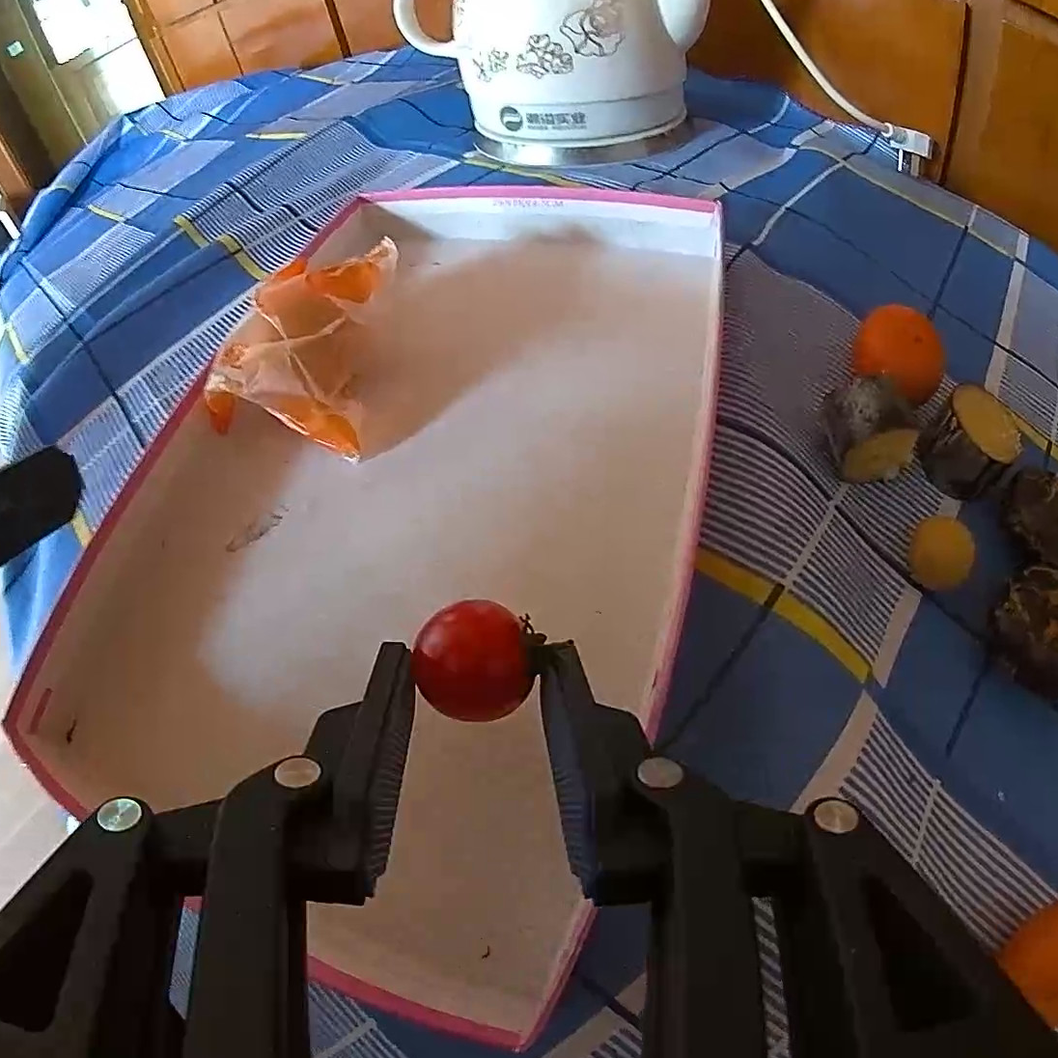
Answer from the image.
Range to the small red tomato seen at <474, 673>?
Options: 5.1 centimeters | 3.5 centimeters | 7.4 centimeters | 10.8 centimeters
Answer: 10.8 centimeters
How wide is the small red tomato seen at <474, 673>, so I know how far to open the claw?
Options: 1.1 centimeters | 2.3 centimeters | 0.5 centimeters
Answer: 2.3 centimeters
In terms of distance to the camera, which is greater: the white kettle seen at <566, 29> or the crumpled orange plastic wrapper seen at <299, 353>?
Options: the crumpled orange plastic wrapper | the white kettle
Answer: the white kettle
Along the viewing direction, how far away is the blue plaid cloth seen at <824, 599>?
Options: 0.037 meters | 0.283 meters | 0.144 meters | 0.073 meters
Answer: 0.144 meters
